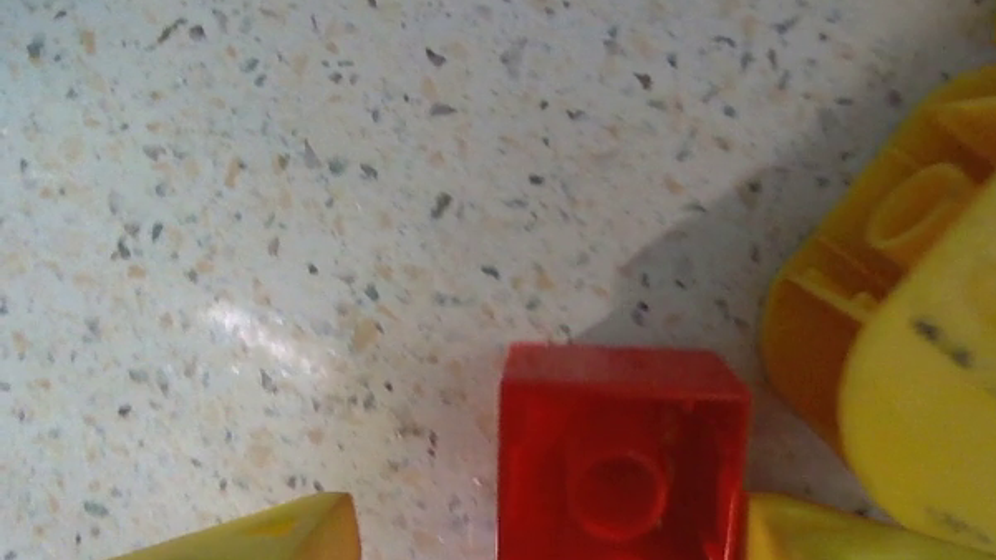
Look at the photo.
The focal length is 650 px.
How much higher or lower than the tool line is the red brick @ (622, 502), as seen by the wrist camera, in centimetres? No need to be exact. Write numbers in words.
=> Up: one centimetre
State the lateral offset of the red brick @ (622, 502) with respect to the gripper tips. (Unit: centimetres) No need to be exact. Write numbers in words.
=> Right: one centimetre
